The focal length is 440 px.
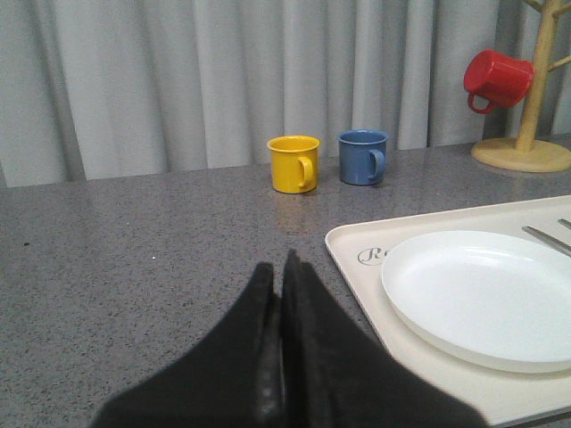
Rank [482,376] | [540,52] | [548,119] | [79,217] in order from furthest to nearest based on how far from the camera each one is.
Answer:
[548,119] → [540,52] → [79,217] → [482,376]

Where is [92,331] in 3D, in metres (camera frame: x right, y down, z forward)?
(-0.166, 0.118, 0.378)

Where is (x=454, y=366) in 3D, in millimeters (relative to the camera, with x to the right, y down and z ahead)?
(123, 126, 323)

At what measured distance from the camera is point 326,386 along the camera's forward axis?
0.213 ft

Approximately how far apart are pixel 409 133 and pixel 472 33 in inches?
7.74

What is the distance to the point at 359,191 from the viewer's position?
0.64m

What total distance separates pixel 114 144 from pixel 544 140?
0.77 m

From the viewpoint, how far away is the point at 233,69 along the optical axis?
71.1 cm

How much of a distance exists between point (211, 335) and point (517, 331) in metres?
0.34

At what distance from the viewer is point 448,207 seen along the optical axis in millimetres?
580

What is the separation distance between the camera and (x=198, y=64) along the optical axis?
27.83 inches

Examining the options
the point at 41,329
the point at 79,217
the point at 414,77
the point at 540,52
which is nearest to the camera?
the point at 41,329

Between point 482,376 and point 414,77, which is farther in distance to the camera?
point 414,77

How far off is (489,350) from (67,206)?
1.859ft

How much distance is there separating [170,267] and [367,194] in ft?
0.98

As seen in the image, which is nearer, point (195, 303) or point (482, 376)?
point (482, 376)

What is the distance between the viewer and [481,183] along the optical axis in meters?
0.65

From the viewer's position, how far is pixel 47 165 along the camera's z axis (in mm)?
709

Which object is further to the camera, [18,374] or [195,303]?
[195,303]

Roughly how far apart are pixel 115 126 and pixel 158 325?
43.0cm

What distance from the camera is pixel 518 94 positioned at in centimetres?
65.2

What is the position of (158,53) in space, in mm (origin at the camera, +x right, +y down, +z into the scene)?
(-203, -223, 698)

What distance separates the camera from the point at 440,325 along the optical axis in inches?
14.22
